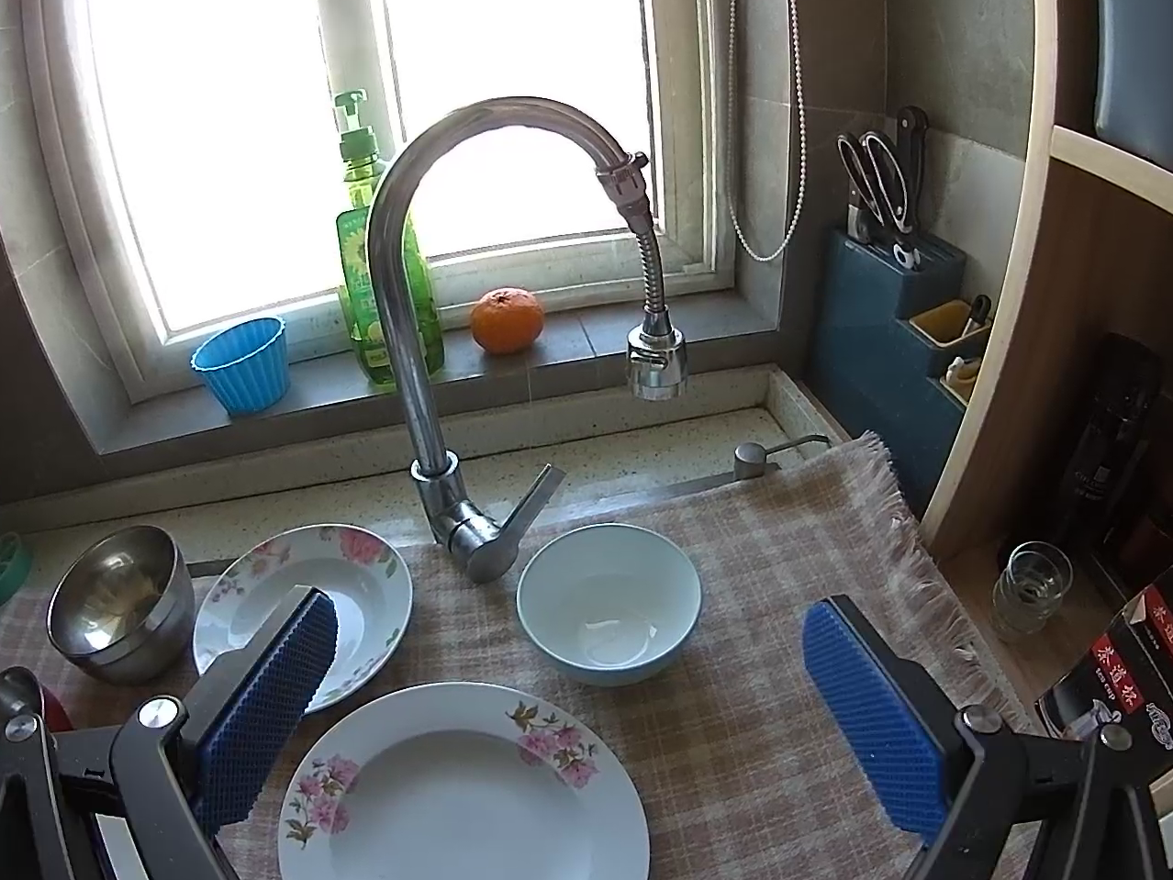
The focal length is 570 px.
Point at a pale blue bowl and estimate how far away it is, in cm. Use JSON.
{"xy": [608, 602], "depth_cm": 36.9}
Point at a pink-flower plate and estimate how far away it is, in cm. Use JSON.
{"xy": [463, 845], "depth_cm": 25.2}
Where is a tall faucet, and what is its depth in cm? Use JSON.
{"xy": [412, 374], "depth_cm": 35.9}
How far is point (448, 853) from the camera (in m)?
0.248
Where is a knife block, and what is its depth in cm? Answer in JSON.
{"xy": [892, 331], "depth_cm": 42.5}
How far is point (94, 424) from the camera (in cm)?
50.4
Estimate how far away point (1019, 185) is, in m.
0.303
